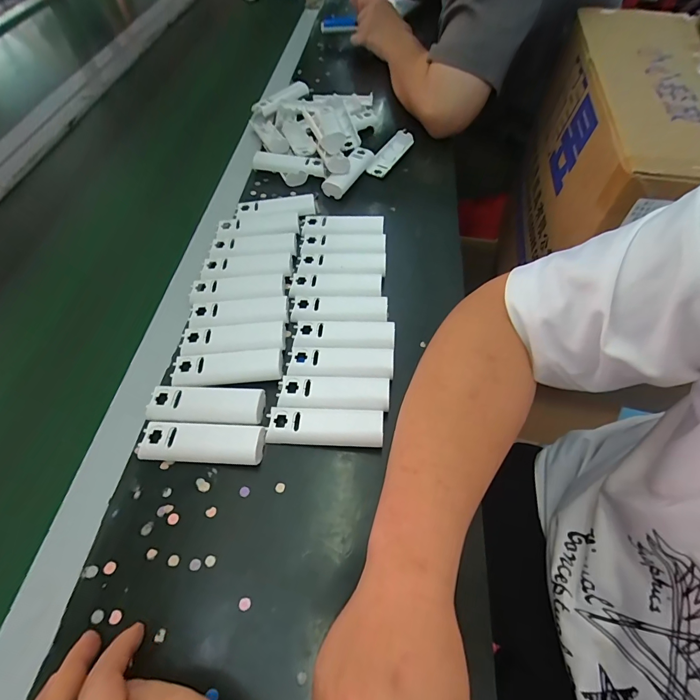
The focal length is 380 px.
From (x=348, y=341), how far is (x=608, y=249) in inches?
8.94

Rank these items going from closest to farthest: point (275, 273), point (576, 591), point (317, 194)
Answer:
point (576, 591) → point (275, 273) → point (317, 194)

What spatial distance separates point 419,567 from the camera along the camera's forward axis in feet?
0.80

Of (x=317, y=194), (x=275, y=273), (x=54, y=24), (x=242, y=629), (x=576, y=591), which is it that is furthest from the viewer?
(x=54, y=24)

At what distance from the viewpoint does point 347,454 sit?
1.106 feet

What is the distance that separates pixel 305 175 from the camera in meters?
0.55

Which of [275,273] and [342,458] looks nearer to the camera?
[342,458]

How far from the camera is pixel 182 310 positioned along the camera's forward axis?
1.350 feet

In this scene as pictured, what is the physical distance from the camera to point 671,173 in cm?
37.5

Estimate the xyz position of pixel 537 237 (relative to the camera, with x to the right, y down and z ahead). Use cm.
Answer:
(29.5, -17.7, 60.4)

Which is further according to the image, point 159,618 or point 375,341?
point 375,341

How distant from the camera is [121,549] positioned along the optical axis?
293 millimetres

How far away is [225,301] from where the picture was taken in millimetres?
415

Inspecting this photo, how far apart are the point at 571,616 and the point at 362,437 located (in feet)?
0.76

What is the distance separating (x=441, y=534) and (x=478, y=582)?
77 mm

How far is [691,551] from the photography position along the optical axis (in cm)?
25.2

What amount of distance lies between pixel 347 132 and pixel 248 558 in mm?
570

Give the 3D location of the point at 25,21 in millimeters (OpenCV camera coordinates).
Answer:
(-918, -928, 1084)

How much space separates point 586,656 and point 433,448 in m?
0.22

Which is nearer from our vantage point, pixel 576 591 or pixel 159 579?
pixel 159 579

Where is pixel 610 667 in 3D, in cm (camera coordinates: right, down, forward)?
(19.8, 24.2, 29.2)

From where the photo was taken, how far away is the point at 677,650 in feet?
0.86

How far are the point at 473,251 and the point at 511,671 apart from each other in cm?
81.7
